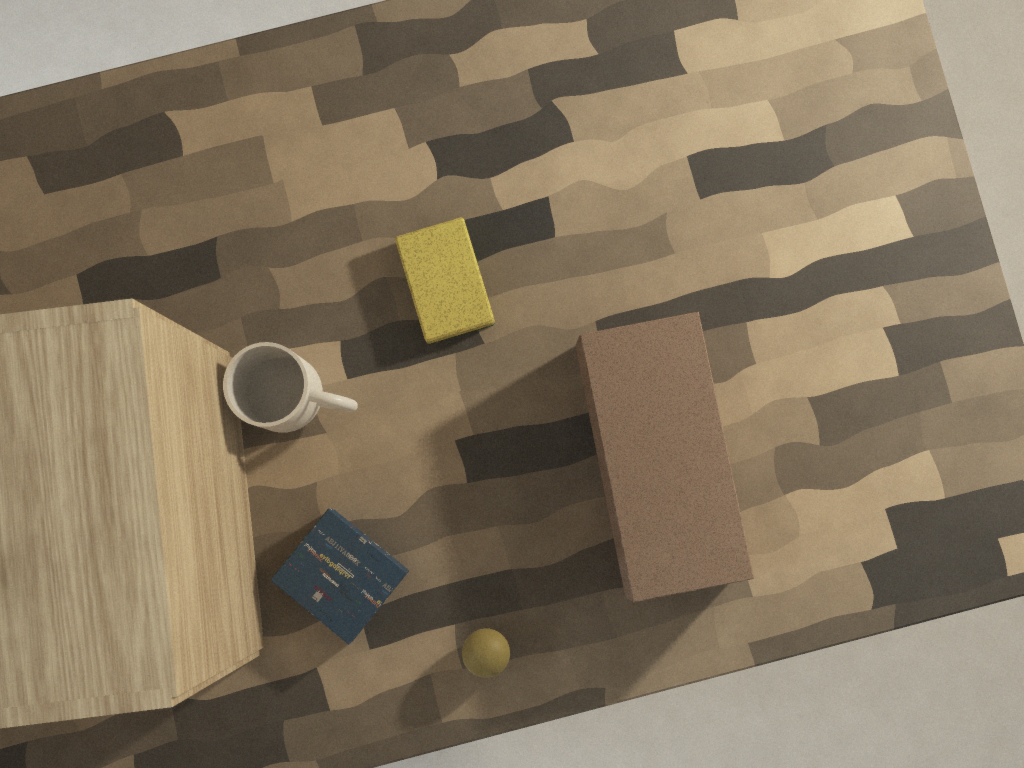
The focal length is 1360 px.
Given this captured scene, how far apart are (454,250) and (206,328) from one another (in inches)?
8.83

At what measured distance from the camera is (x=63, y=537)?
849mm

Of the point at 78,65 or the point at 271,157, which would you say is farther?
the point at 78,65

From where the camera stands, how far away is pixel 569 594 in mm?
1145

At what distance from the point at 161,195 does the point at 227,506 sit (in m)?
0.29

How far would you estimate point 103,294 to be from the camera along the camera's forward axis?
1167 mm

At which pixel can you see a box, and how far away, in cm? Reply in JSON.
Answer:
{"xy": [339, 575], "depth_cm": 111.4}

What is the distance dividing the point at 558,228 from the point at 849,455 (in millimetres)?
316

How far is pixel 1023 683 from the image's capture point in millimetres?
1912

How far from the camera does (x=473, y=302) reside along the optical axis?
1.14m

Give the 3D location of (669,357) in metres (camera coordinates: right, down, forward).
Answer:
(0.126, -0.021, 1.086)

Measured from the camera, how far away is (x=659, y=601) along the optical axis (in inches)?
45.05

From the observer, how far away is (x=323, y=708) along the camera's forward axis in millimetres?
1136

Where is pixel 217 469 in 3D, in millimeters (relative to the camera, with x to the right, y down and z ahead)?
(-226, 66, 1040)

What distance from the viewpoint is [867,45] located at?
3.899 ft

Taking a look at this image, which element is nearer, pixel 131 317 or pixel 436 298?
pixel 131 317

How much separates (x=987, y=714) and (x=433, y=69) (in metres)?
1.27

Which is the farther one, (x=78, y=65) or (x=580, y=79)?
(x=78, y=65)
